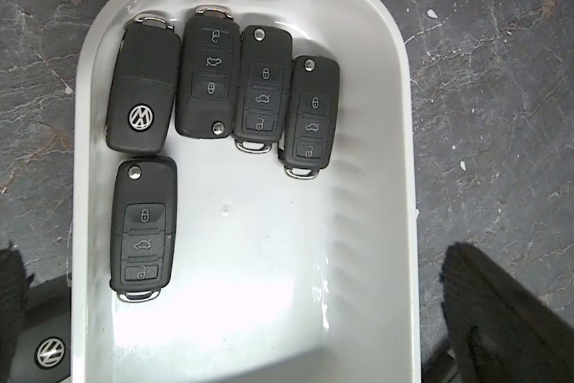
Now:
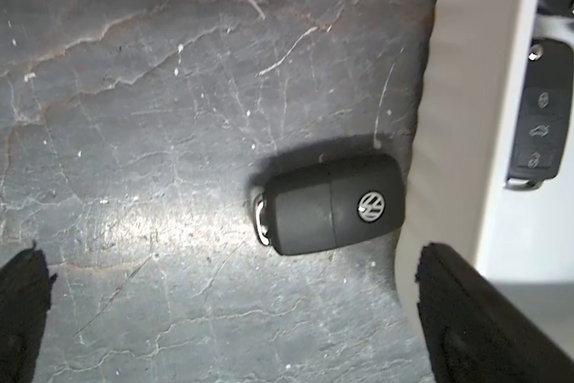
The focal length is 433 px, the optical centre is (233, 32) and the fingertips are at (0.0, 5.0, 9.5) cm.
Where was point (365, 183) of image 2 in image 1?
[44, 330]
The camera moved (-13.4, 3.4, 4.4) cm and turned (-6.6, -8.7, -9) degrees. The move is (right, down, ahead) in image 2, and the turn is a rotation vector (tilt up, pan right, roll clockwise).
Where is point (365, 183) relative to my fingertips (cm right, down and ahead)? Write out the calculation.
Match in image 1: (44, 330)
Lens distortion: small
Without the rotation = (44, 330) rotated by (6.6, 8.7, 9) degrees = (92, 224)
Shift in x = 92 − 365 = -273 px
Pixels from centre = 92 − 233 = -141 px
Depth = (focal length × move right − pixels from centre × move ahead) ÷ shift = (433 × (-13.4) − (-141) × 4.4) ÷ (-273) = (-5802.2 − (-620.4)) ÷ (-273) = -5181.8 ÷ (-273) = 19.0 cm
Right of the camera ≈ 5.8 cm
Down from the camera ≈ 6.2 cm
Offset = (right, down, depth) − fingertips = (5.8, 6.2, 19.0) − (0.0, 5.0, 9.5) = (5.8, 1.2, 9.5) cm
Between the fingers? no
